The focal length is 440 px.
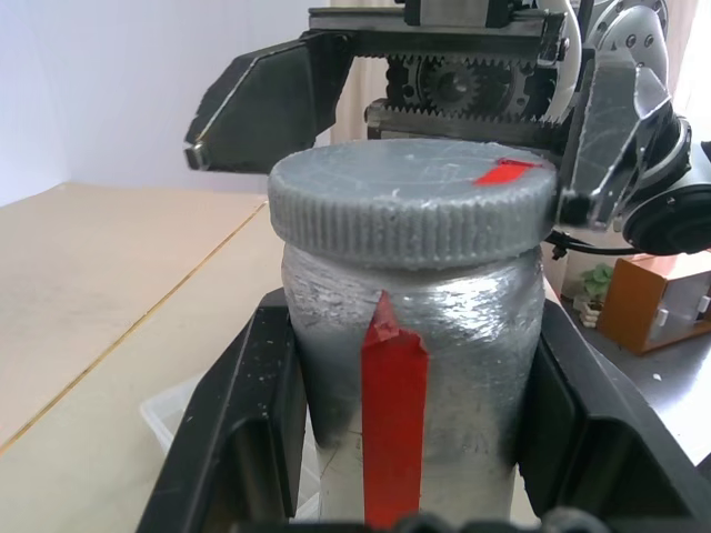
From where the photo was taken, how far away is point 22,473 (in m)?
0.237

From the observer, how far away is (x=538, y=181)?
0.060 meters

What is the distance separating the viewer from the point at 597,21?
0.191m

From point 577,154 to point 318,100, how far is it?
3.26 inches

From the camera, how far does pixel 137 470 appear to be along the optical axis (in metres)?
0.237

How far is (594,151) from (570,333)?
29mm

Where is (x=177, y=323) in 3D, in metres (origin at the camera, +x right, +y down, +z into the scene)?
(-0.155, 0.047, 0.374)

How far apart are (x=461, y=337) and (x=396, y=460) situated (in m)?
0.023

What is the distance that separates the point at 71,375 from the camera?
31.1 centimetres

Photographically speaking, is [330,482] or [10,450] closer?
[330,482]

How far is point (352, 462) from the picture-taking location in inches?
2.93

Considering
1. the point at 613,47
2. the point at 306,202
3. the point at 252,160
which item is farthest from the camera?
the point at 613,47

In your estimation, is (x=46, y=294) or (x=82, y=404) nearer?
(x=82, y=404)

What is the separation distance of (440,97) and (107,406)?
28.2cm

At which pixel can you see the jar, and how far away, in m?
(407, 321), 0.059 m

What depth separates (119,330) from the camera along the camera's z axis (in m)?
0.363

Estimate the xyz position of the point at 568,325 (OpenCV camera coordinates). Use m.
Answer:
(0.035, 0.010, 0.073)

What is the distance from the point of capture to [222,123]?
84 millimetres
